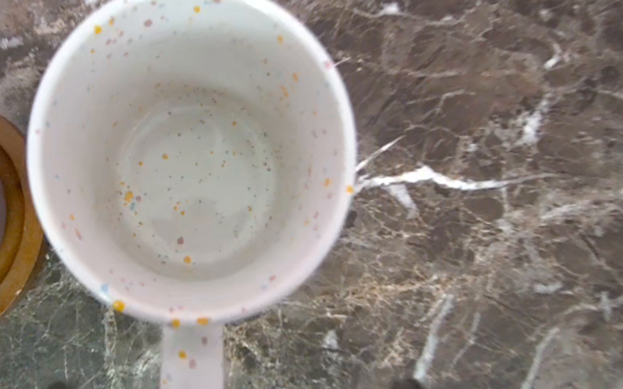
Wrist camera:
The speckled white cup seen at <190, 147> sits 20.8 cm from the camera.
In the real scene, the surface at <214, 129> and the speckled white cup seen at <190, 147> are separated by 1.5 cm, point to point.
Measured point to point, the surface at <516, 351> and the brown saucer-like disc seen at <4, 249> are 25.0 cm apart.
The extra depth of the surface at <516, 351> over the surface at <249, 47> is 10.6 cm.
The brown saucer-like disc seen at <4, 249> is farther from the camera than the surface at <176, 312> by 6.6 cm.
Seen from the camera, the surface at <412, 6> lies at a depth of 25.2 cm.
